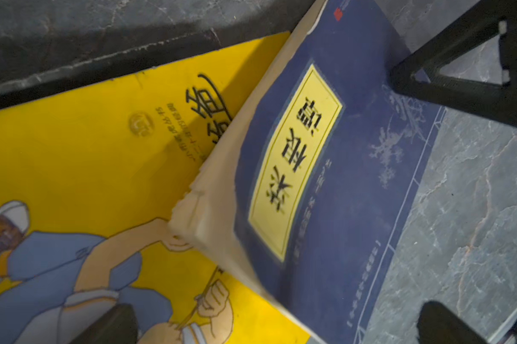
In the photo, the yellow cartoon book appears, relative to the yellow title label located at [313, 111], more to the left.
Sliding the yellow title label over to the yellow cartoon book would move it in the image in this vertical direction: down.
Pushing the yellow cartoon book to the yellow title label moves it, in depth from the camera, farther
